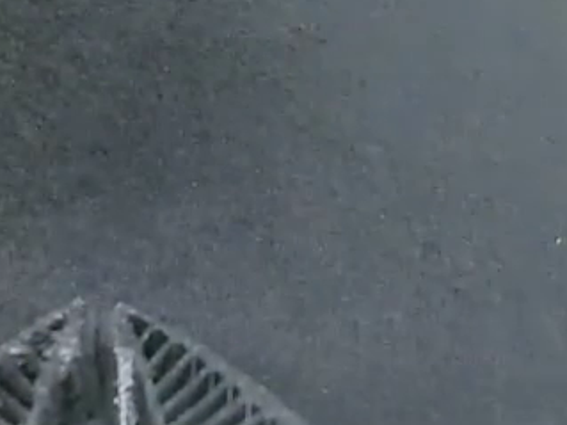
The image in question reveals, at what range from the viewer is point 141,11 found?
0.742 feet

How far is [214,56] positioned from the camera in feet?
0.753

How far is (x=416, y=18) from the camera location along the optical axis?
0.269 m

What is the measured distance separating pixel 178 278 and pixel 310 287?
36 millimetres

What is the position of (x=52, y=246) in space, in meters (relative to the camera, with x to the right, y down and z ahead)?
(-0.055, 0.008, 0.186)

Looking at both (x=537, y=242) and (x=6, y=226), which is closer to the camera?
(x=6, y=226)

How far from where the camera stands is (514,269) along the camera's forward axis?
239 millimetres

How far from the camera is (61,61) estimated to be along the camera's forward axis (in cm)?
20.9

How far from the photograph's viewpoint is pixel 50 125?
20.0cm

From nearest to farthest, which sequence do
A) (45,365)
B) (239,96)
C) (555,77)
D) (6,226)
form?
(45,365) < (6,226) < (239,96) < (555,77)

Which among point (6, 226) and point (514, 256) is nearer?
point (6, 226)

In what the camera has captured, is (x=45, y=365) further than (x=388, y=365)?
No

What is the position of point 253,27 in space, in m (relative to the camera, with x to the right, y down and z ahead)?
(-0.009, -0.055, 0.240)

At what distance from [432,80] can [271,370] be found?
113mm

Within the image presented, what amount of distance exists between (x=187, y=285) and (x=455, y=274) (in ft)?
0.259

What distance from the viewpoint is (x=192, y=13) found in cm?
23.3

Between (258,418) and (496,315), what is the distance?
14.1cm

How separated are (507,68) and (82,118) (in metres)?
0.145

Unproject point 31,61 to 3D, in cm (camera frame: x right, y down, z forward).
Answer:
(-6.6, -4.0, 20.5)

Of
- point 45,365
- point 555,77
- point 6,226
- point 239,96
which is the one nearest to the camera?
point 45,365

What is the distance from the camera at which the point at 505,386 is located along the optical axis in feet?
0.726

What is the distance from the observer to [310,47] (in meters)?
0.245
